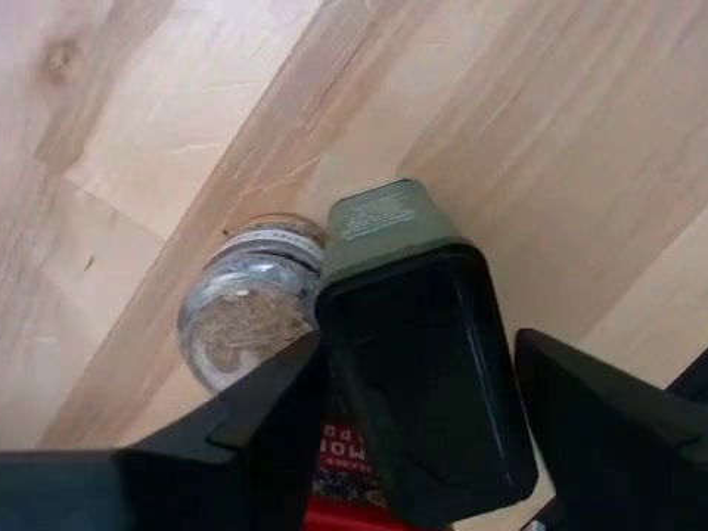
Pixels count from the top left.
Prompt: the round jar at (242, 311) or the dark tin at (419, 370) nearer to camera
Response: the dark tin

Prompt: How far into the scene is the spot at (196, 272), counting from the camera in inches? Roughly is fine.
Response: 7 in

Prompt: Check: the spot at (587, 186) nearer than 4 in to camera? Write 1 for yes and 0 for no.
Response: 0

Prompt: Looking at this photo, what's the depth of the spot at (71, 446) in inches? Roughly is fine.
Response: 8 in

Prompt: How far away from the viewer does the spot at (230, 192) sit in inches? Roughly is fine.
Response: 6 in

Prompt: Please report the distance between the lens and the spot at (390, 47). In inches, please. Roughly is fine.
Response: 6 in

Prompt: Judging from the image, how far is the spot at (239, 229) from the round jar at (242, 311) in inches? Roughly is fine.
Response: 2 in

